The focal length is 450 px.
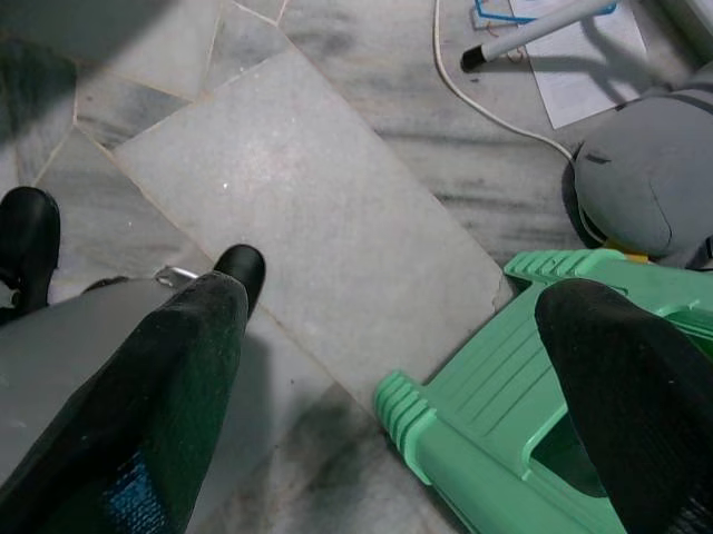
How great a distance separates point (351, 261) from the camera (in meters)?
0.650

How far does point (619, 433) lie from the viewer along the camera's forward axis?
72 millimetres

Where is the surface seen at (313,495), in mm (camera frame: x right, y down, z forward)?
(-65, 337, 644)

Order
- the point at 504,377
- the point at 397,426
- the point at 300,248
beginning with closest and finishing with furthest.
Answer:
1. the point at 504,377
2. the point at 397,426
3. the point at 300,248

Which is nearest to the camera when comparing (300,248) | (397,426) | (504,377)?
(504,377)

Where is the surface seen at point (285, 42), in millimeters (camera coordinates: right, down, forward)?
(-102, -309, 624)

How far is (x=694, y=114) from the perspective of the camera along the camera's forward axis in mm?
591

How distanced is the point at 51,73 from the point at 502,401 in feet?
2.209

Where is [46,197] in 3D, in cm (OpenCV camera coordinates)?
(-40.1, -8.4, 56.9)

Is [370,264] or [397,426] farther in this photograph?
[370,264]

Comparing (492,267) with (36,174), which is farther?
(492,267)

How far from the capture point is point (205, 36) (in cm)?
60.2

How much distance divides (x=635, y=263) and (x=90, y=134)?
695mm

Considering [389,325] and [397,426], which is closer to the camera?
[397,426]

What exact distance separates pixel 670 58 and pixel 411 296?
1.875 ft

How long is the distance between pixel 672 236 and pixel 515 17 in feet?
1.279

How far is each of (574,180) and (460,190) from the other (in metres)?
0.189

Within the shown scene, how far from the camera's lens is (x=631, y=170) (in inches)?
23.36

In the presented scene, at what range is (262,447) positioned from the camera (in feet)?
2.069

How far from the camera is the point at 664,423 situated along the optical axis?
0.062 meters

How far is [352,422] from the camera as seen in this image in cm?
65.2

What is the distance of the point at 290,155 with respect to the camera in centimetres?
63.1

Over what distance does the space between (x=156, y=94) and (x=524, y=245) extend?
1.883 feet
